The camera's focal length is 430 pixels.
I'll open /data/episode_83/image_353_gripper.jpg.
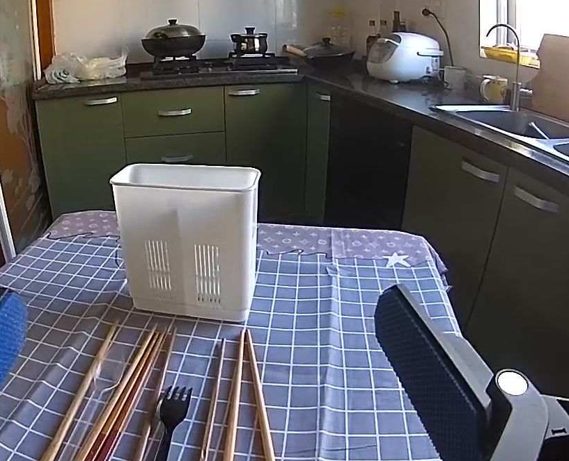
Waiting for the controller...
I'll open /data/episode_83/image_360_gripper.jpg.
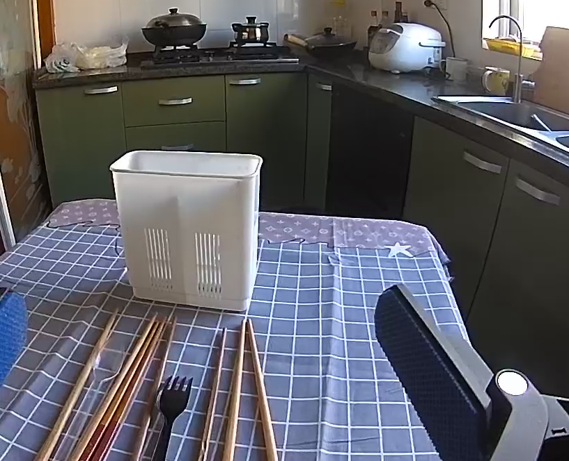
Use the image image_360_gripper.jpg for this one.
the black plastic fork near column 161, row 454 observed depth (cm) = 28.8
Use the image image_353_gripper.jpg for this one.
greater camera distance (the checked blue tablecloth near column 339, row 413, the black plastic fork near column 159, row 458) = checked blue tablecloth
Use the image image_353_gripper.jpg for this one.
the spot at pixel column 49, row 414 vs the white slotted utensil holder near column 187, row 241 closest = spot at pixel column 49, row 414
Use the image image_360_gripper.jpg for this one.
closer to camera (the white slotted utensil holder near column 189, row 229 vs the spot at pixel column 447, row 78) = white slotted utensil holder near column 189, row 229
